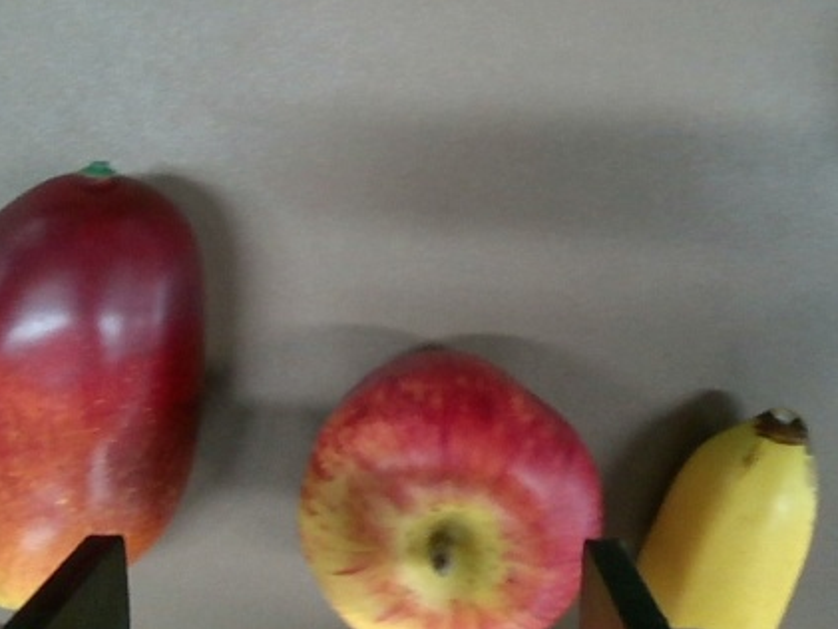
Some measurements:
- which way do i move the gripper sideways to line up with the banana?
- right
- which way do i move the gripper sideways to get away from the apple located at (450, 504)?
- left
